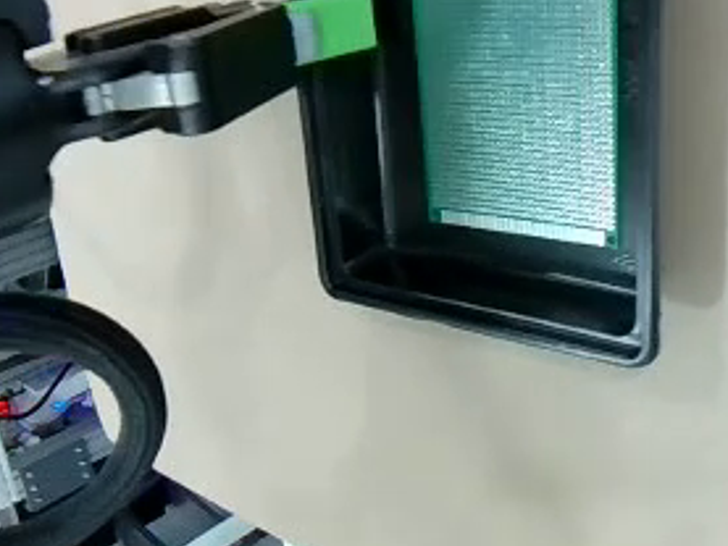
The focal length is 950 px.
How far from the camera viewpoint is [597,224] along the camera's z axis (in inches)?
12.14

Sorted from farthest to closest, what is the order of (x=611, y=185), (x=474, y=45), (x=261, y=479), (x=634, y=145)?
(x=261, y=479) → (x=474, y=45) → (x=611, y=185) → (x=634, y=145)

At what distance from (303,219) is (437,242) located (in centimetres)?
9.1

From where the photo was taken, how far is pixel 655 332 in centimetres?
28.2

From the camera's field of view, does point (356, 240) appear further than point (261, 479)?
No

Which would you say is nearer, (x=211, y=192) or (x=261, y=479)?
(x=211, y=192)

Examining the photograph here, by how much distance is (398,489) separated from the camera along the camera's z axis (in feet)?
1.471

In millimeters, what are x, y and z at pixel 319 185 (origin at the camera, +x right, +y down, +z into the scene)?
(-17, -33, 351)

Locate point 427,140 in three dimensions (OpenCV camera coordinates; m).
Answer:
(0.023, -0.050, 0.351)

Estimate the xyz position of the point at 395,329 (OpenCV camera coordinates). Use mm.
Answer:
(13, 25, 411)

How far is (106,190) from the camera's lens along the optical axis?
1.850 ft

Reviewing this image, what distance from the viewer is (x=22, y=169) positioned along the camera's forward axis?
10.11 inches

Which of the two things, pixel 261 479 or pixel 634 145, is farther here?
pixel 261 479

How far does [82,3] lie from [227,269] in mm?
184

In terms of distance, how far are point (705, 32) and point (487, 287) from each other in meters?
0.121

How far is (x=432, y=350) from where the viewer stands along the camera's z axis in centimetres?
39.7

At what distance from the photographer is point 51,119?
0.257 metres

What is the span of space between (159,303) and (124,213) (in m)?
0.057

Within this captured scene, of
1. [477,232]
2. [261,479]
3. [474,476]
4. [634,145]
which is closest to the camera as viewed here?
[634,145]

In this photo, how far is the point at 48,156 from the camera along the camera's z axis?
26.1 centimetres

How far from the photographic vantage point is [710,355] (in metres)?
0.299

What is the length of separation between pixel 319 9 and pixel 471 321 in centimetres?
12.1

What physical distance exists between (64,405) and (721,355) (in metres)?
1.784
